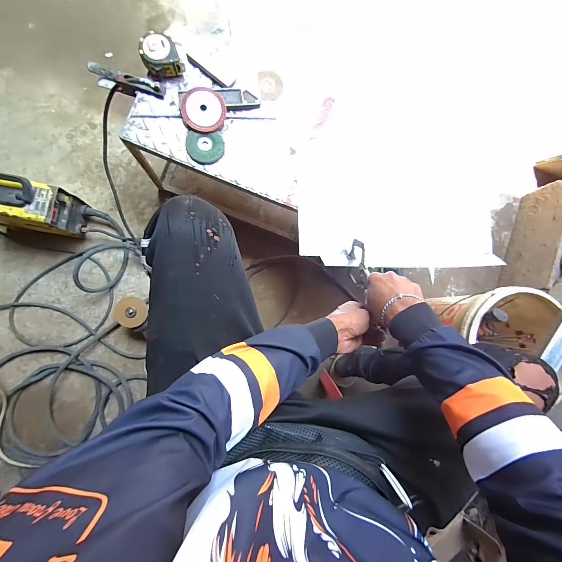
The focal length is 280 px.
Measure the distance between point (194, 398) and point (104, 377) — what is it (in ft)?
2.390

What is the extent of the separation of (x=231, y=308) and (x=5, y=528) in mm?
246

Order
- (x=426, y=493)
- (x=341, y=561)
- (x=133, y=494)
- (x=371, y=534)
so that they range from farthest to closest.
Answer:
(x=426, y=493), (x=371, y=534), (x=341, y=561), (x=133, y=494)

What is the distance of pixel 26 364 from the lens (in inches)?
30.98

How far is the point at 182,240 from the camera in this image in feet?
1.073

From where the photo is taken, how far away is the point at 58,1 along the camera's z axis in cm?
87.3

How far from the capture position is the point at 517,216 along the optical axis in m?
1.063

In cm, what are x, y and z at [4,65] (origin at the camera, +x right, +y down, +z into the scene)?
(-83.8, -65.4, 84.0)

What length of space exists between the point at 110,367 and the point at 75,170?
62.1 cm

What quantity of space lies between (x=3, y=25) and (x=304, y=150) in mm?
1026

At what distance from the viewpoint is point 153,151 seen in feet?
2.033

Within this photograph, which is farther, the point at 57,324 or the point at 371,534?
the point at 57,324

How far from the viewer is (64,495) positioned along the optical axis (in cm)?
17.1

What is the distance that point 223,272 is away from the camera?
0.350 metres

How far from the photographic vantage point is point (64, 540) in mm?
148

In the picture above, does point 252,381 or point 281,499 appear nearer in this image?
point 281,499

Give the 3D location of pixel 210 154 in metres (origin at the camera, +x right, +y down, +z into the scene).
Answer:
(-0.159, -0.286, 0.627)

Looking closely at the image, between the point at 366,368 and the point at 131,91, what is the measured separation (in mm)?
875

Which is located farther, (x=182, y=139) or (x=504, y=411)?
(x=182, y=139)

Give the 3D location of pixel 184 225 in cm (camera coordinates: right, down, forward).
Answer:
(-11.4, -6.5, 33.0)

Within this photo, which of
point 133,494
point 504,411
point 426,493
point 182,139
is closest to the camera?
point 133,494

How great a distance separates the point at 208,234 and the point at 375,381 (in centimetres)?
57.9

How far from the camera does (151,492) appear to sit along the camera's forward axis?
187 mm
